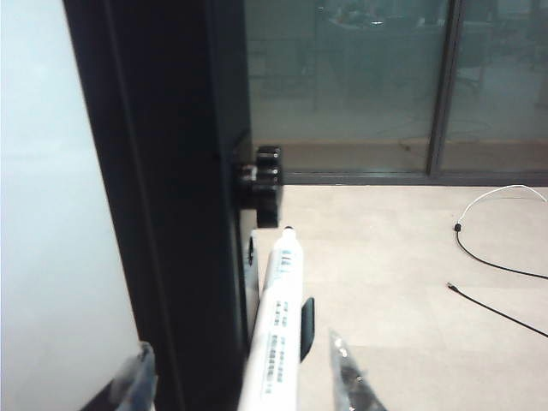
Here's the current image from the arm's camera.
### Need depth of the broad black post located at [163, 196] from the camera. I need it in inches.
around 3.5 in

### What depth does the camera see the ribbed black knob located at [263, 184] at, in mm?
around 96 mm

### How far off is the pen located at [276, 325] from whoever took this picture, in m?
around 0.117 m

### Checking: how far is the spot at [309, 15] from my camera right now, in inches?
around 70.5 in

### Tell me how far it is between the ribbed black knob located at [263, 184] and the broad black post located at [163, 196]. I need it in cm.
around 2.4 cm

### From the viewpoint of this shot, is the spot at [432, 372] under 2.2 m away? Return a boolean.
true

